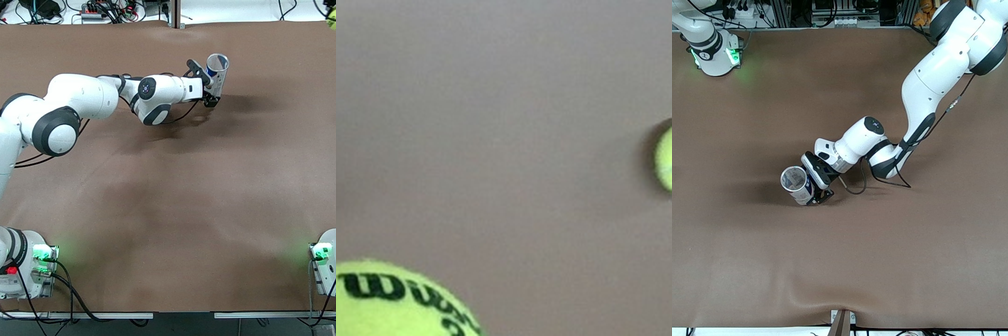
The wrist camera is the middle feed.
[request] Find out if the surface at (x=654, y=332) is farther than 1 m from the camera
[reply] No
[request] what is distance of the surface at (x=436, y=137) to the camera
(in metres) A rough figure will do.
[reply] ~0.51 m
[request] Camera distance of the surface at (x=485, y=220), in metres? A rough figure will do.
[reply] ~0.53 m
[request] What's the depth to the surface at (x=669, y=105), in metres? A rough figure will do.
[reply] ~0.53 m
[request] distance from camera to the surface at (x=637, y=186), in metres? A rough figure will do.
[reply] ~0.55 m
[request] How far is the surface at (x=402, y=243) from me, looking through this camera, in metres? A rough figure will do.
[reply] ~0.53 m
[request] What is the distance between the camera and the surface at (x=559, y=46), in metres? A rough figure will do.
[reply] ~0.50 m
